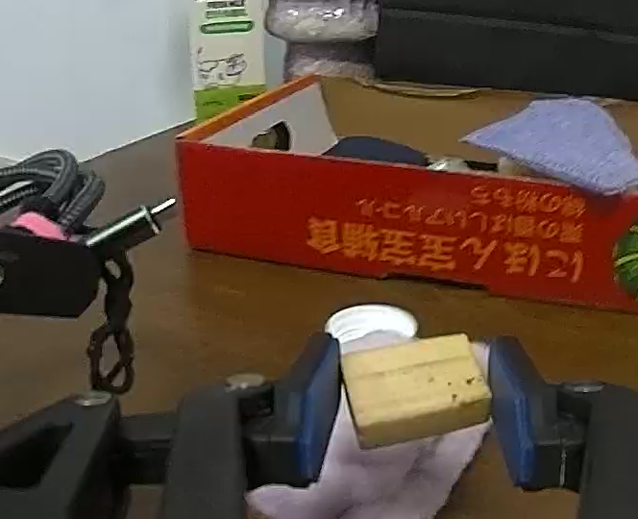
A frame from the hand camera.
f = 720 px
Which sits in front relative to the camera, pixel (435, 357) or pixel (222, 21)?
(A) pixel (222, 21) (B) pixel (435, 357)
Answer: B
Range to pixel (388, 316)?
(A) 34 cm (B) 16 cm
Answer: A
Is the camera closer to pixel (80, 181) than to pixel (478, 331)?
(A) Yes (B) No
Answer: A
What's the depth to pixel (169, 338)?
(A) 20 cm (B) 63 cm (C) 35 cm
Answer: C
